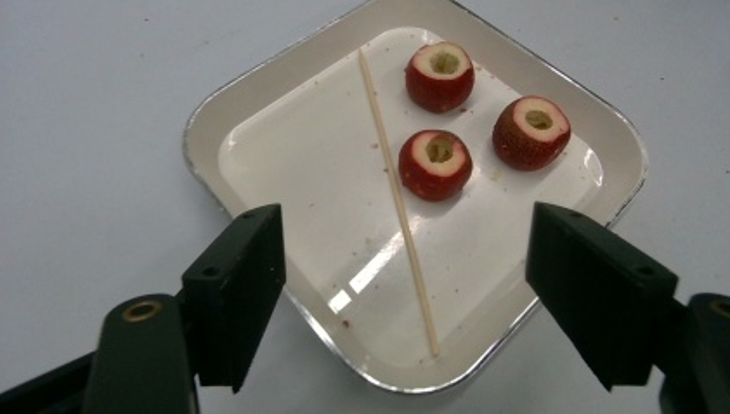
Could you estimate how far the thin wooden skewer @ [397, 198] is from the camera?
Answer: It's roughly 157 mm from the lens.
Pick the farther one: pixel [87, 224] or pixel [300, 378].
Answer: I'd go with pixel [87, 224].
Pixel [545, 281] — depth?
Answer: Estimated at 87 mm.
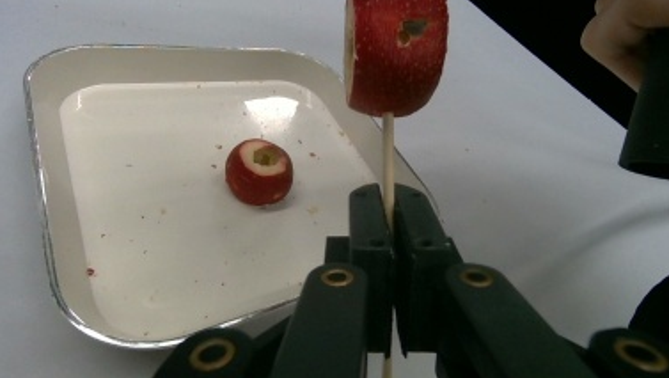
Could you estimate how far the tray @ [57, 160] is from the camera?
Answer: It's roughly 150 mm from the lens.
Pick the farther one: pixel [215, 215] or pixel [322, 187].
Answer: I'd go with pixel [322, 187].
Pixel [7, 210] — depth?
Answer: Estimated at 138 mm.
